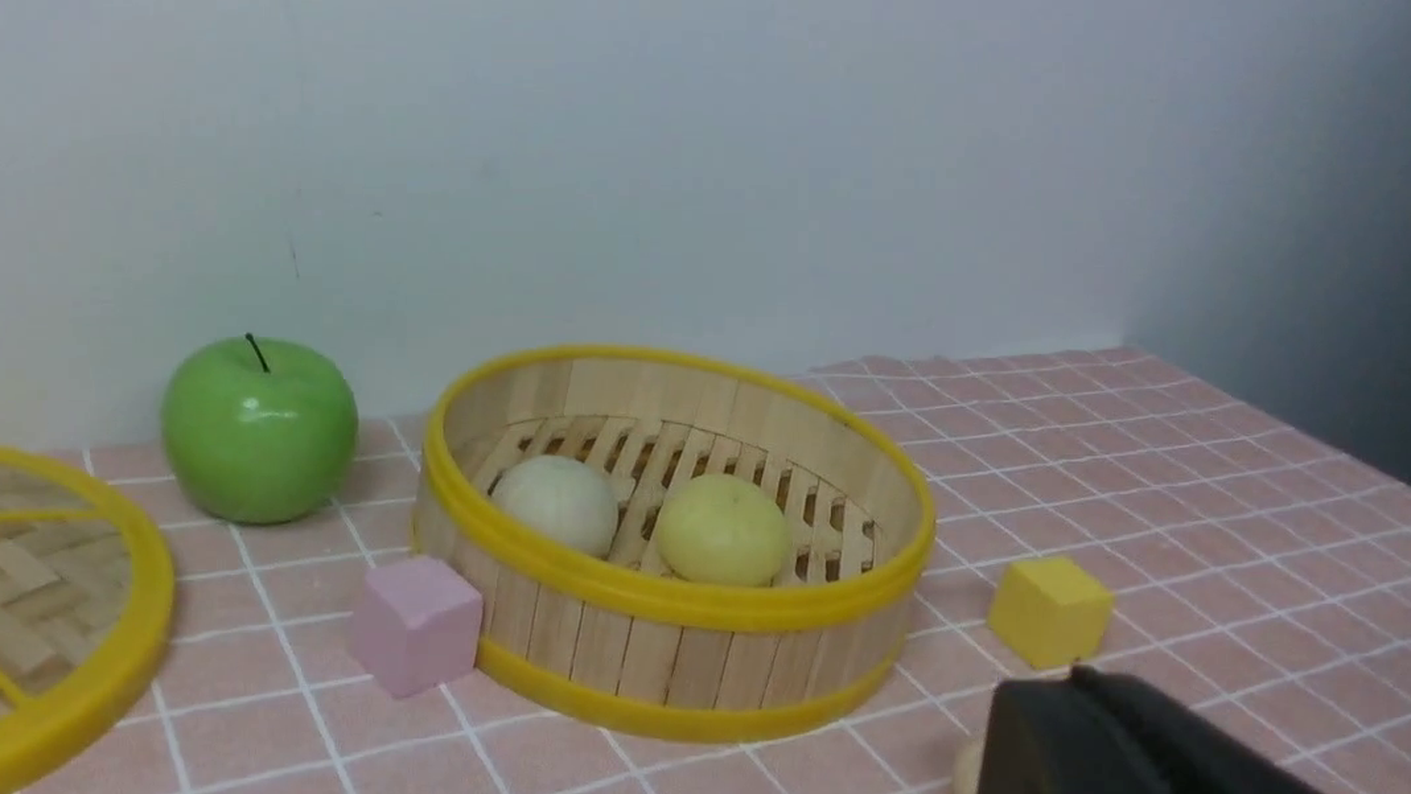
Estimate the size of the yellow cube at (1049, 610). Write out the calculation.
True span ≈ 5.0 cm
Edges: (1006, 571), (1095, 650)
Span in the image = √((1095 − 1006)² + (650 − 571)²) = 119 px
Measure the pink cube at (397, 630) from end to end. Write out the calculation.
True span ≈ 5.2 cm
Edges: (349, 643), (482, 608)
Span in the image = √((482 − 349)² + (643 − 608)²) = 138 px
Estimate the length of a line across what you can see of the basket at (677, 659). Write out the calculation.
True span ≈ 19.9 cm
Edges: (421, 484), (912, 607)
Span in the image = √((912 − 421)² + (607 − 484)²) = 506 px
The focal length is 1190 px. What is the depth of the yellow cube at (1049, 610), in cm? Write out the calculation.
Depth = focal length × true span ÷ span in the image = 1190 × 5.0 ÷ 119 = 50.0 cm
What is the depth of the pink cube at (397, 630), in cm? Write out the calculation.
Depth = focal length × true span ÷ span in the image = 1190 × 5.2 ÷ 138 = 44.8 cm
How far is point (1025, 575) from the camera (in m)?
0.532
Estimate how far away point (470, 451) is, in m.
0.541
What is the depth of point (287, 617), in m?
0.455
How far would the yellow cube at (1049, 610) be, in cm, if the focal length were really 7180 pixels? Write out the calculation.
Depth = focal length × true span ÷ span in the image = 7180 × 5.0 ÷ 119 = 301.7 cm
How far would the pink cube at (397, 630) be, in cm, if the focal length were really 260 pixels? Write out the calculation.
Depth = focal length × true span ÷ span in the image = 260 × 5.2 ÷ 138 = 9.8 cm
